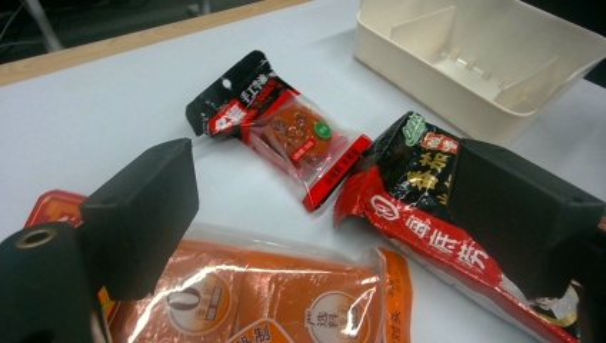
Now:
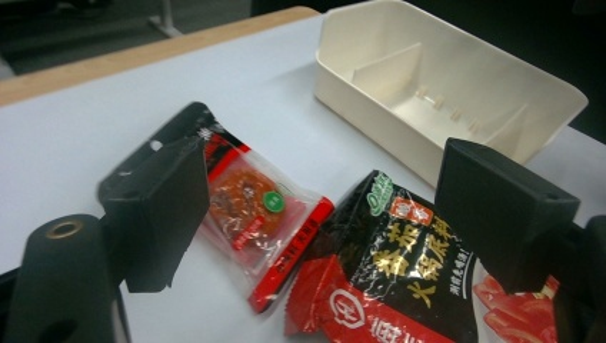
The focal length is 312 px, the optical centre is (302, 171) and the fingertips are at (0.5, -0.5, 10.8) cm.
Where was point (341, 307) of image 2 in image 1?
[380, 207]
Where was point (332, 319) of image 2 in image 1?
[373, 212]
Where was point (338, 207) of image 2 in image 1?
[375, 141]
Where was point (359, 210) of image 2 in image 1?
[395, 139]
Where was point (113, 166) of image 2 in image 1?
[195, 96]
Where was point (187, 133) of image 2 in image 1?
[250, 76]
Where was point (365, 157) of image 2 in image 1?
[400, 106]
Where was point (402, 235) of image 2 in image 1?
[433, 160]
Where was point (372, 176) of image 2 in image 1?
[407, 115]
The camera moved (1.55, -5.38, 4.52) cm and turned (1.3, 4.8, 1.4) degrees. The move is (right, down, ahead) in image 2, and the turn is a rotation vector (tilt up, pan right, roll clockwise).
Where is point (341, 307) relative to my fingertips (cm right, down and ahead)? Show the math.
Match in image 1: (380, 207)
Lens distortion: small
With the camera's turn undone = (380, 207) rotated by (-1.3, -4.8, -1.4) degrees = (354, 212)
Shift in y = 212 - 307 = -95 px
Pixels from centre = 212 - 171 = 41 px
Depth = (focal length * move down - pixels from centre * move ahead) / shift = (312 * (-5.38) - 41 * 4.52) / (-95) = (-1678.56 - 185.32) / (-95) = -1863.88 / (-95) = 19.6 cm
Right of the camera = (x - centre x) * depth / focal length = (341 - 302) * 19.6 / 312 = 2.5 cm
Down from the camera = (y - centre y) * depth / focal length = (307 - 171) * 19.6 / 312 = 8.5 cm
Offset = (right, down, depth) - fingertips = (2.5, 8.5, 19.6) - (0.5, -0.5, 10.8) = (2.0, 9.0, 8.8) cm
Would the fingertips close on that exact spot? no
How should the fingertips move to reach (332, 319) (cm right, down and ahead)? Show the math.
Match in image 1: (373, 212)
Lens distortion: small
With the camera's turn undone = (373, 212) rotated by (-1.3, -4.8, -1.4) degrees = (347, 217)
Shift in y = 217 - 319 = -102 px
Pixels from centre = 217 - 171 = 46 px
Depth = (focal length * move down - pixels from centre * move ahead) / shift = (312 * (-5.38) - 46 * 4.52) / (-102) = (-1678.56 - 207.92) / (-102) = -1886.48 / (-102) = 18.5 cm
Right of the camera = (x - centre x) * depth / focal length = (332 - 302) * 18.5 / 312 = 1.8 cm
Down from the camera = (y - centre y) * depth / focal length = (319 - 171) * 18.5 / 312 = 8.8 cm
Offset = (right, down, depth) - fingertips = (1.8, 8.8, 18.5) - (0.5, -0.5, 10.8) = (1.3, 9.3, 7.7) cm
Would the fingertips close on that exact spot? no
